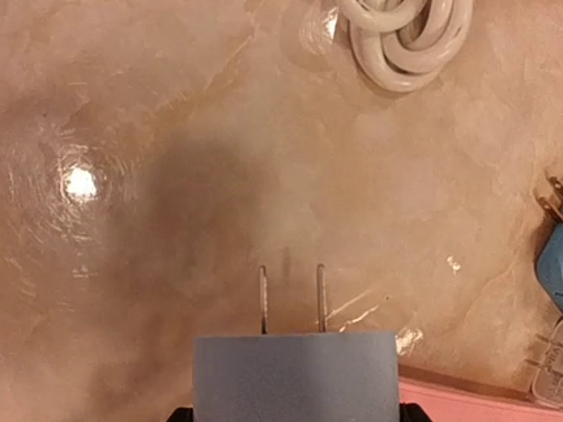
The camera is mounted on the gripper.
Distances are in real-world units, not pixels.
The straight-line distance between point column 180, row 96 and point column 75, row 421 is 4.4 in.
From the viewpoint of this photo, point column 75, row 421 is 5.2 in away.
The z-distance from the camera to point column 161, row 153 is 5.5 in.
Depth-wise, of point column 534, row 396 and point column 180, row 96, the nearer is point column 180, row 96.
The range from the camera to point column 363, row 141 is 6.3 in.
